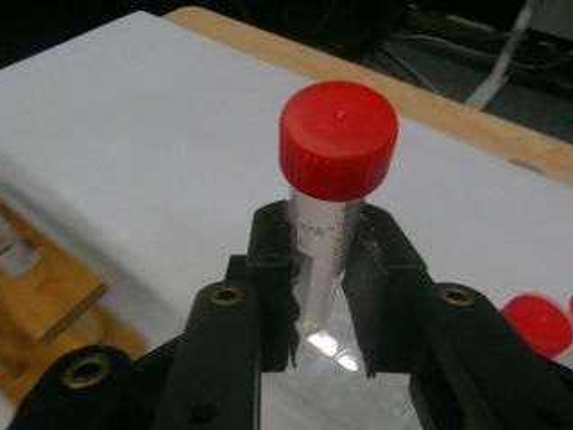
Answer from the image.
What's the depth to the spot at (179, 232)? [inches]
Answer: 12.1 inches.
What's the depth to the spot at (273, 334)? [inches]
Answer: 3.1 inches.
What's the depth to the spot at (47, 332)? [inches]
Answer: 6.6 inches.
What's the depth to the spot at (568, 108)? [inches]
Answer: 59.9 inches.
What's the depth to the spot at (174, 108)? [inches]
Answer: 16.3 inches.
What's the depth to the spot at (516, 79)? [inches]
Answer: 64.4 inches.
